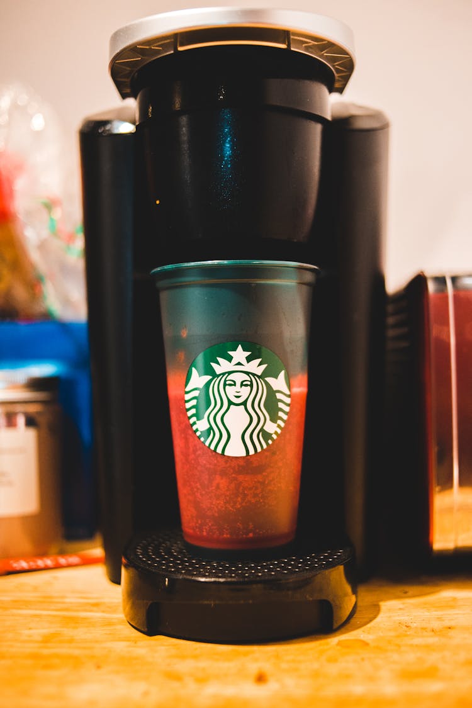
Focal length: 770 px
Prompt: Grasp planning: width of the coffee maker, in cm?
Response: 15.1 centimeters

Prompt: Length of the drip tray (longest side), in cm?
Response: 11.2 centimeters

Prompt: Guess the length of the reusable plastic cup seen at (x=237, y=396). Give it in cm.
Response: 14.4 centimeters

Prompt: What's the distance to the reusable plastic cup seen at (x=237, y=396) from the camera position, in cm?
Response: 37.9 centimeters

